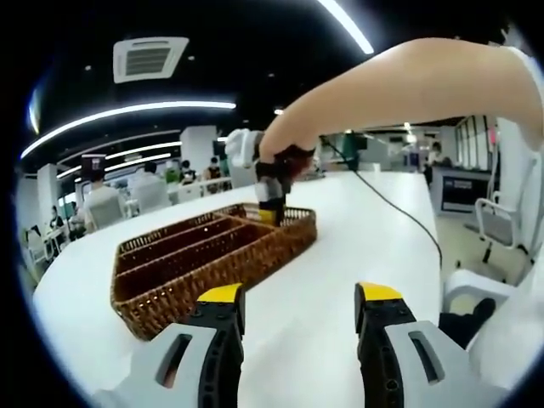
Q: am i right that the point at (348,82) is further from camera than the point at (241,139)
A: no
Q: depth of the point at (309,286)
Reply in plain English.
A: About 20.1 cm.
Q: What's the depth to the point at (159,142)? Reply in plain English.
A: 342.9 cm, roughly.
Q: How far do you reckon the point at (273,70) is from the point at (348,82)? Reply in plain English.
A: roughly 310.9 cm
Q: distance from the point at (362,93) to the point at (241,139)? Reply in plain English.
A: Straight line: 21.2 cm.
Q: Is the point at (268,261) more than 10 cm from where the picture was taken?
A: yes
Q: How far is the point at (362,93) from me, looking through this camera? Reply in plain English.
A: I'd estimate 16.0 cm.
